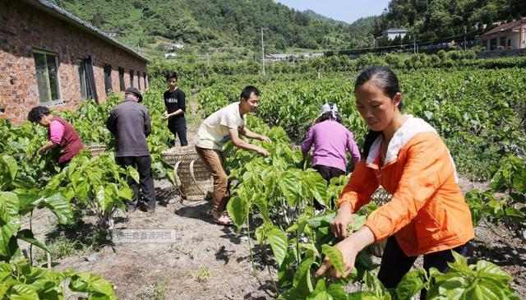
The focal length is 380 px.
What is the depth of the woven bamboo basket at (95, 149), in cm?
592.2
